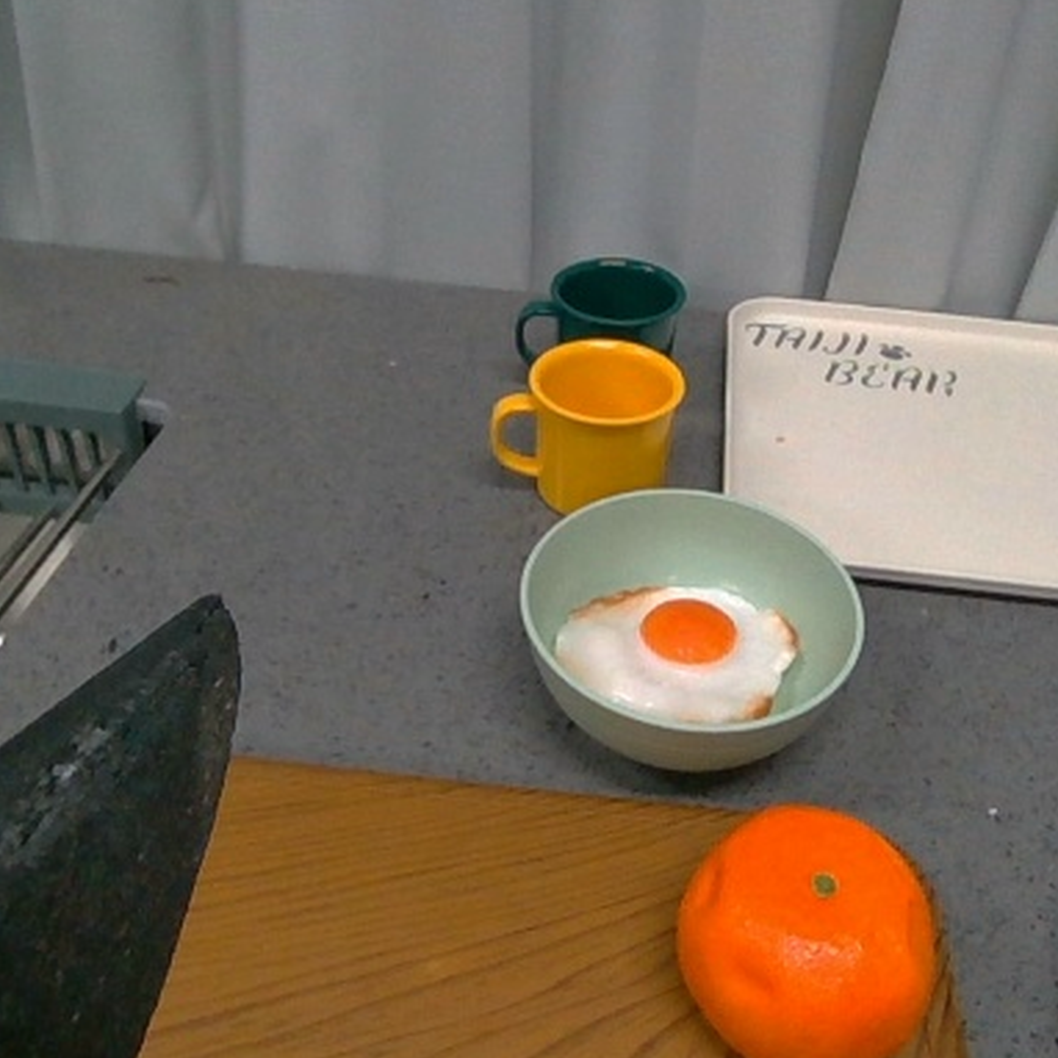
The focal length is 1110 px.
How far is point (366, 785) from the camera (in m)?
0.403
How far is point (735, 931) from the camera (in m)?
0.312
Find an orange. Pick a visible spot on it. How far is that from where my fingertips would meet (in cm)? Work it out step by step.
Where the fingertips would meet: at (700, 638), depth: about 10.2 cm
Orange: at (807, 912), depth: about 31.1 cm
Ahead = object depth - fingertip depth = 31.1 - 10.2 = 20.9 cm
Right of the fingertips: about 5.2 cm
Down from the fingertips: about 11.6 cm
Straight-line distance = sqrt(ahead^2 + right^2 + down^2) = sqrt(20.9^2 + 5.2^2 + 11.6^2) = 24.5 cm
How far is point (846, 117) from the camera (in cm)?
69.2
